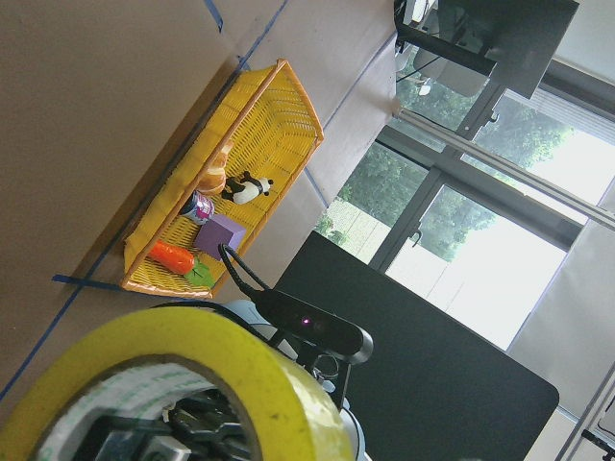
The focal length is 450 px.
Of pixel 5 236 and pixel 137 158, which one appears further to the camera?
pixel 137 158

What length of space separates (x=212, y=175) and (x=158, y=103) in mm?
135

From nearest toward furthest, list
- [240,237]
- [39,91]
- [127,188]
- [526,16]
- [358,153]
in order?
[39,91], [127,188], [240,237], [526,16], [358,153]

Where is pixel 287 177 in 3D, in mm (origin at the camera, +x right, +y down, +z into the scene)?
(-40, -112, 893)

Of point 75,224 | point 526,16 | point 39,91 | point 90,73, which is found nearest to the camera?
point 39,91

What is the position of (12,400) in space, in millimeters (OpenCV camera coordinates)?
(-431, 244, 650)

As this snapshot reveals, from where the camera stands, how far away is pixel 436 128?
142.9cm

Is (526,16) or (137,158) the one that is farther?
(526,16)

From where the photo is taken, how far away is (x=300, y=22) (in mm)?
743

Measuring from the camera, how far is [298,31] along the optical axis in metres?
0.752

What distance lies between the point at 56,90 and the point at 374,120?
1057 millimetres

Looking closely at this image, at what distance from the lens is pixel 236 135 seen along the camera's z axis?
0.749 m

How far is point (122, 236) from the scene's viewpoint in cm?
65.8

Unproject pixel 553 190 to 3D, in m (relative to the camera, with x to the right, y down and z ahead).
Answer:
(0.730, -0.127, 1.330)

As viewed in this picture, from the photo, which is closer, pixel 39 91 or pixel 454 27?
pixel 39 91

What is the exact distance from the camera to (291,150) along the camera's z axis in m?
0.891

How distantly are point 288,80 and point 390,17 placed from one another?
19.48 inches

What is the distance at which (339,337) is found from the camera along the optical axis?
1.194 ft

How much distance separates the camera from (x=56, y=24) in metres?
0.409

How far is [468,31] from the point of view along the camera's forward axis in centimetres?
119.9

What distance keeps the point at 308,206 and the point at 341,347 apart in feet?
3.138

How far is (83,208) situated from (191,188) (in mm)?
137

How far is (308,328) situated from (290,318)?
0.021 m
